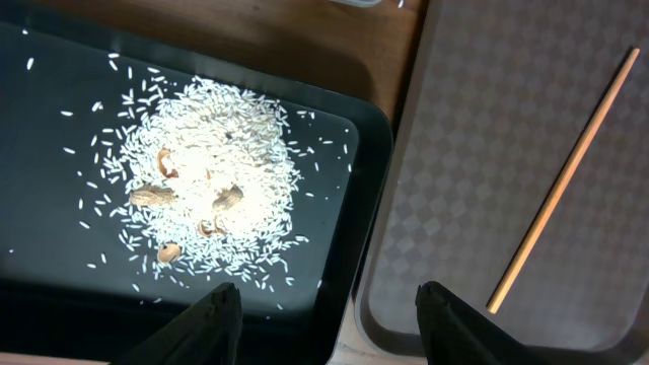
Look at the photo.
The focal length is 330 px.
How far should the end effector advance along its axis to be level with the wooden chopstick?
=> 18.5 cm
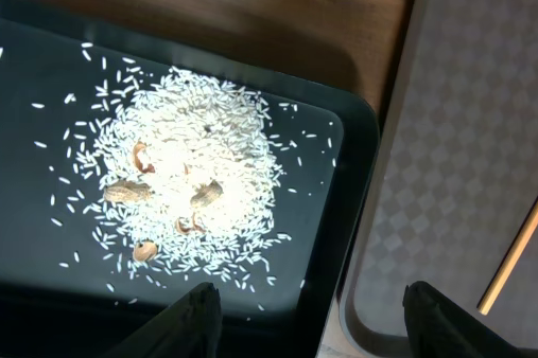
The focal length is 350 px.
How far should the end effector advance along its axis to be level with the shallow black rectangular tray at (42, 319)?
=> 8.0 cm
